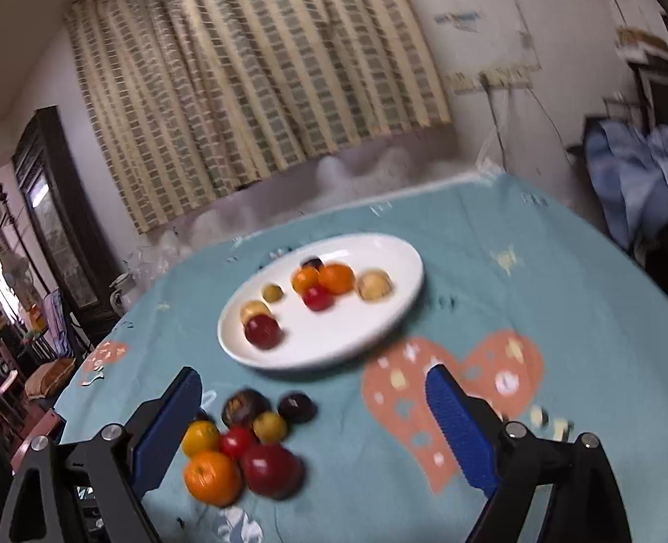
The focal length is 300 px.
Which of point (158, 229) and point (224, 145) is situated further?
point (158, 229)

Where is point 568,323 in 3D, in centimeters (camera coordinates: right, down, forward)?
(20.6, 4.1, 19.7)

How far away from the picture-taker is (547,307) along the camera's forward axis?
22.2 centimetres

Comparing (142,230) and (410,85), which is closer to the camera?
(410,85)

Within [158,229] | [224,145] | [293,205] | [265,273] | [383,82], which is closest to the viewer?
[265,273]

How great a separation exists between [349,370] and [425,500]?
0.141 m

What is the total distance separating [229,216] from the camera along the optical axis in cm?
124.2

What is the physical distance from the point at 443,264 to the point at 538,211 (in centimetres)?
19.0

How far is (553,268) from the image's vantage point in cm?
25.9

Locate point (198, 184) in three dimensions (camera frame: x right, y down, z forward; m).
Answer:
(-0.523, -0.348, 1.049)

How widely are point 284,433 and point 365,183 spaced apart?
102.4cm

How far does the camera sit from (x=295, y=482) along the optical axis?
0.166m

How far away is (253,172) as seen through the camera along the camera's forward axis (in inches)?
38.81

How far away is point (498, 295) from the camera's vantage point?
264 millimetres

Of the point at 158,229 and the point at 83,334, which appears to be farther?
the point at 83,334

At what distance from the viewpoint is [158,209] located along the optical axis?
44.82 inches

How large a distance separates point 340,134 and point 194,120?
1.769 feet

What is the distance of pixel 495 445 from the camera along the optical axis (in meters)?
0.061

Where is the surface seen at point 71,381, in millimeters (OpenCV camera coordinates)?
(-526, 215, 392)

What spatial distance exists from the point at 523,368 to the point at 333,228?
0.440 metres

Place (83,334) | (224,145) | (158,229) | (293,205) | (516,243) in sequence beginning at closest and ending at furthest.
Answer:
(516,243)
(224,145)
(293,205)
(158,229)
(83,334)

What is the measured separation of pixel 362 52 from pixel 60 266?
197.7cm

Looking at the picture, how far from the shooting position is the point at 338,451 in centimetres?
19.1
